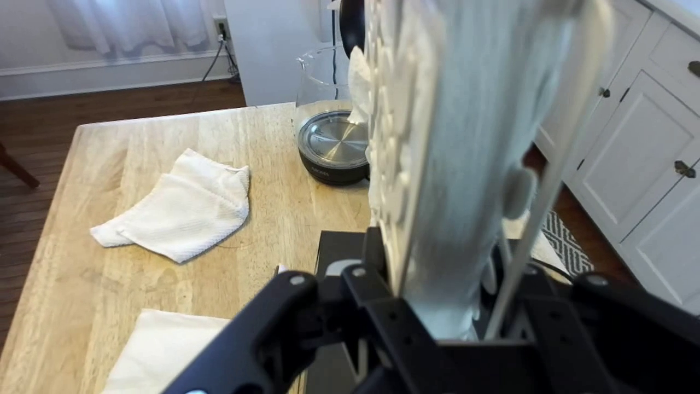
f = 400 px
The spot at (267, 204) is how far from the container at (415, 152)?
~23.0in
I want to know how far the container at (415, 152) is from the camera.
Close to 4.0in.
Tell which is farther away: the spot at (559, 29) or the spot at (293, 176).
The spot at (293, 176) is the farther one.
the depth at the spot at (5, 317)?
Around 56.9in.
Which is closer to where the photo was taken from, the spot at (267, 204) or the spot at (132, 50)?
The spot at (267, 204) is closest.
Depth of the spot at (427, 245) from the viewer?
I'd say 4.6in.
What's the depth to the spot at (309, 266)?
Approximately 23.4in.
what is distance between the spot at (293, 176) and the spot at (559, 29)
The distance is about 25.3in.
